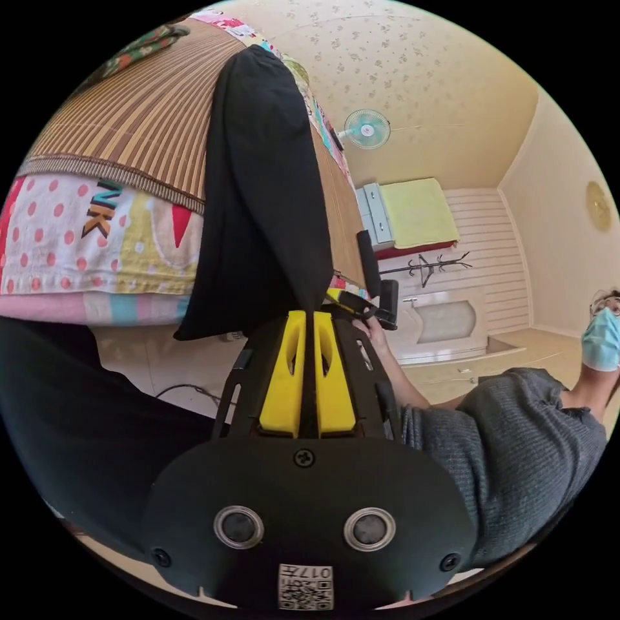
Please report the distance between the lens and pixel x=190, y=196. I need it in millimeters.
115
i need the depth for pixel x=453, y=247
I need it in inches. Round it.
75
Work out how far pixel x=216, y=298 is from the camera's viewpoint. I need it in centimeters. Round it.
18
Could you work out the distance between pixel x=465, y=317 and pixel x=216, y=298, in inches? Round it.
112
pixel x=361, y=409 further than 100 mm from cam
no
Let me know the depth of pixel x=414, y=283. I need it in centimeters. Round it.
221
